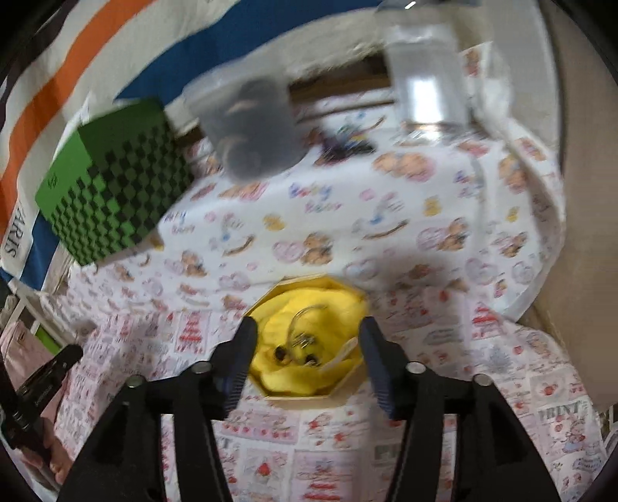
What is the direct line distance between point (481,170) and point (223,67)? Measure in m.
The distance separating point (481,170) and point (223,67) is roughly 0.217 m.

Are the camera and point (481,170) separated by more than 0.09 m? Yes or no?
yes

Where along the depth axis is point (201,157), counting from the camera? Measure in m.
The distance between the lens and point (201,157) is 0.262 m.

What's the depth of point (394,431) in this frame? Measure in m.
Relative to the camera, point (394,431) sits at a depth of 0.132 m.

